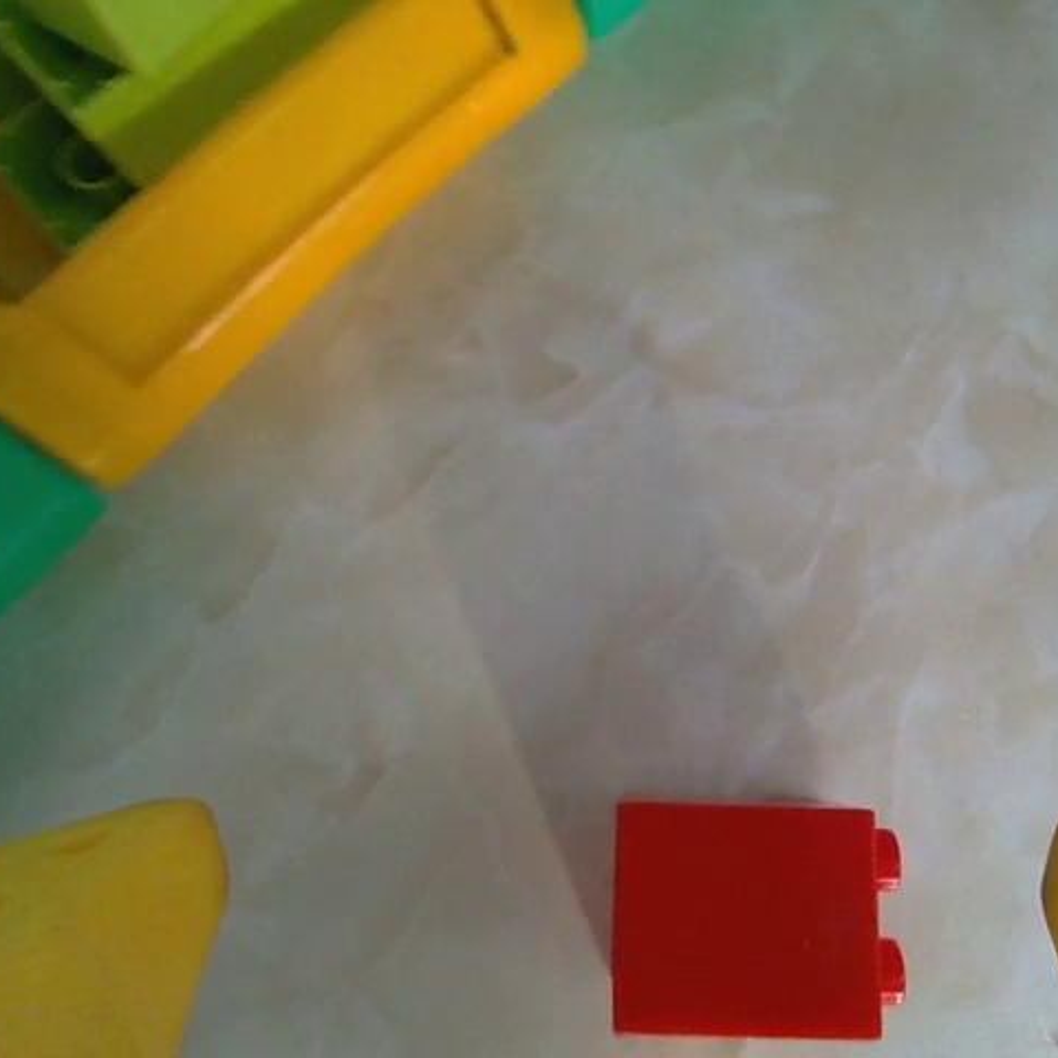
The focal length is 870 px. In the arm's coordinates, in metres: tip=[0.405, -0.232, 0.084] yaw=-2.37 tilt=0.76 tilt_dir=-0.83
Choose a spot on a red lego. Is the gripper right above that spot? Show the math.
Red lego: at (750, 918)
Where the gripper would land: (625, 842)
Offset right in the picture ≈ 0.018 m
Offset up in the picture ≈ -0.010 m
Picture right, in the arm's axes = (cos(yaw), sin(yaw)) = (cos(-2.37), sin(-2.37)) = (-0.717, -0.697)
Picture up, in the arm's axes = (-sin(yaw), cos(yaw)) = (0.697, -0.717)
Move = offset right × picture right + offset up × picture up = 0.018 × (-0.717, -0.697) + (-0.010) × (0.697, -0.717) = (-0.020, -0.005) m
Target = tip + move = (0.405, -0.232) + (-0.020, -0.005) = (0.385, -0.237) m
Length of the move = √((-0.020)² + (-0.005)²) = 0.021 m
Lined up (within 0.02 m)? 0.021 ≥ 0.02, so no
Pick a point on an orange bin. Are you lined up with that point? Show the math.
Orange bin: at (270, 221)
Where the gripper would land: (625, 842)
Offset right in the picture ≈ -0.061 m
Offset up in the picture ≈ 0.097 m
Picture right, in the arm's axes = (cos(yaw), sin(yaw)) = (cos(-2.37), sin(-2.37)) = (-0.717, -0.697)
Picture up, in the arm's axes = (-sin(yaw), cos(yaw)) = (0.697, -0.717)
Move = offset right × picture right + offset up × picture up = -0.061 × (-0.717, -0.697) + 0.097 × (0.697, -0.717) = (0.111, -0.027) m
Target = tip + move = (0.405, -0.232) + (0.111, -0.027) = (0.516, -0.259) m
Length of the move = √(0.111² + (-0.027)²) = 0.114 m
Lined up (within 0.02 m)? 0.114 ≥ 0.02, so no
